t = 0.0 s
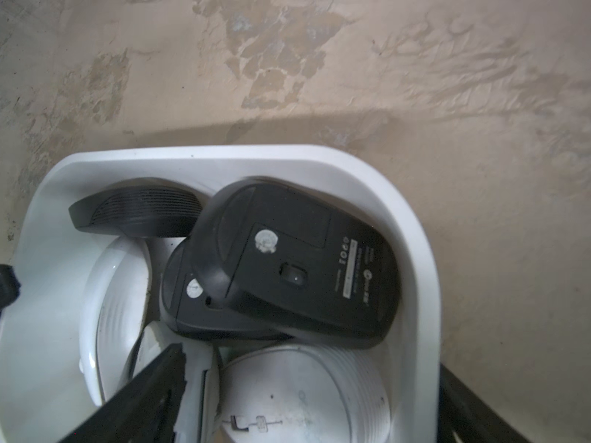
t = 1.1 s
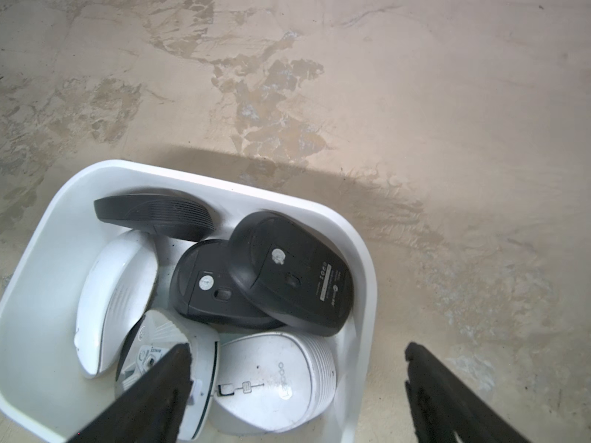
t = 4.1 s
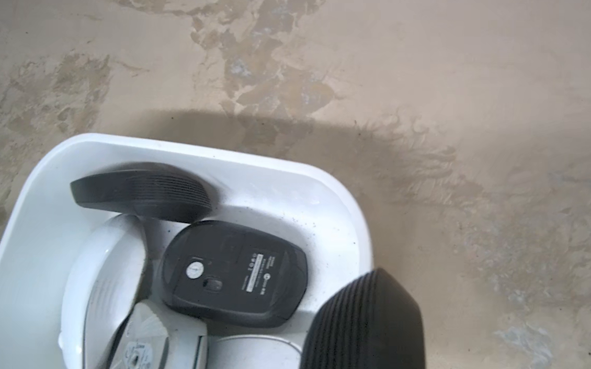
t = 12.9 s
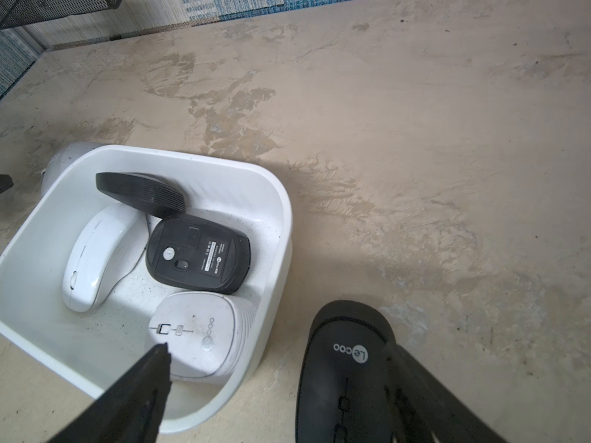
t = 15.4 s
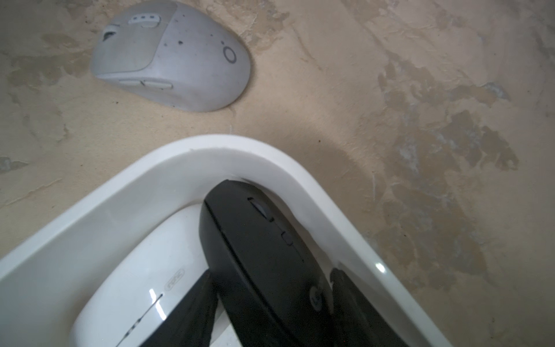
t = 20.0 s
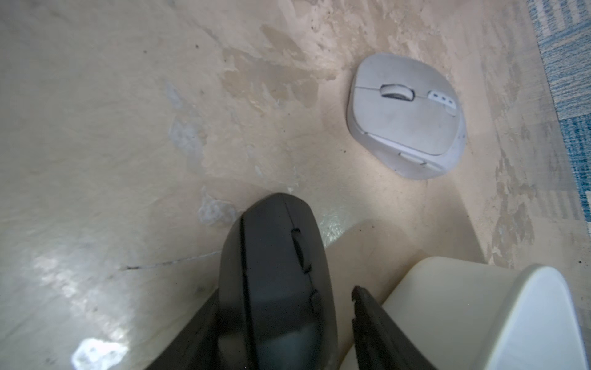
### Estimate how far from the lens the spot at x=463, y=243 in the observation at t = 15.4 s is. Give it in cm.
14.3 centimetres.

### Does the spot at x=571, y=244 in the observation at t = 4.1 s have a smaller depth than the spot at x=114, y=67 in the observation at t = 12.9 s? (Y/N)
Y.

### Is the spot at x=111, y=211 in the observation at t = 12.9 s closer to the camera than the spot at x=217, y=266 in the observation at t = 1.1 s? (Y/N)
N.

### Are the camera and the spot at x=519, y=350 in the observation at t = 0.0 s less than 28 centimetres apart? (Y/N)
Y.

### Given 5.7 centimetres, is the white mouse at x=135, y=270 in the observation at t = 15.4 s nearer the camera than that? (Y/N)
N.

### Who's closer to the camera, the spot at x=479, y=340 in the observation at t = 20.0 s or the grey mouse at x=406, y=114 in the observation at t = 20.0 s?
The spot at x=479, y=340 in the observation at t = 20.0 s.

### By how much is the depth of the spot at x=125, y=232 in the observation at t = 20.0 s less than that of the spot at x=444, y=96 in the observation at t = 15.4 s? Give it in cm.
7.7 centimetres.

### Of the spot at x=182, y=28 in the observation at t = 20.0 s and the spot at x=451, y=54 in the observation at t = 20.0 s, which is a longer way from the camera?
The spot at x=451, y=54 in the observation at t = 20.0 s.

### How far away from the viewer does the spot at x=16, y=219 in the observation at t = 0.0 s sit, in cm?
30.8 centimetres.

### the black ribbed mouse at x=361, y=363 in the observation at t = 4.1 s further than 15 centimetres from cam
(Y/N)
N.

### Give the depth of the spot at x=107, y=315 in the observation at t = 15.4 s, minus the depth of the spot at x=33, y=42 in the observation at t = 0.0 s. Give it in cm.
-27.8 centimetres.

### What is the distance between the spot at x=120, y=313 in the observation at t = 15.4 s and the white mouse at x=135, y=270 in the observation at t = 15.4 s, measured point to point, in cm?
1.8 centimetres.

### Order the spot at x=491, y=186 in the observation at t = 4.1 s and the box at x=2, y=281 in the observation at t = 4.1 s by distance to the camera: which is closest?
The spot at x=491, y=186 in the observation at t = 4.1 s.

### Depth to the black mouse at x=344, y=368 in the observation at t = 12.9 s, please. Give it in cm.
15.7 centimetres.

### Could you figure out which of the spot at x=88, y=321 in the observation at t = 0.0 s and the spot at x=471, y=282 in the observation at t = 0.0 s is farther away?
The spot at x=88, y=321 in the observation at t = 0.0 s.

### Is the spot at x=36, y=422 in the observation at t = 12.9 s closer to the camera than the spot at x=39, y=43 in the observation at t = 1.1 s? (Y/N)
Y.

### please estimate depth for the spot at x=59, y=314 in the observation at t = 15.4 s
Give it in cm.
9.4 centimetres.

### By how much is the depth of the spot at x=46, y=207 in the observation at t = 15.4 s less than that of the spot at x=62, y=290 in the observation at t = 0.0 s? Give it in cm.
4.6 centimetres.

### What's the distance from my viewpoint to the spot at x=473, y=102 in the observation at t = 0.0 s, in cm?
13.5 centimetres.

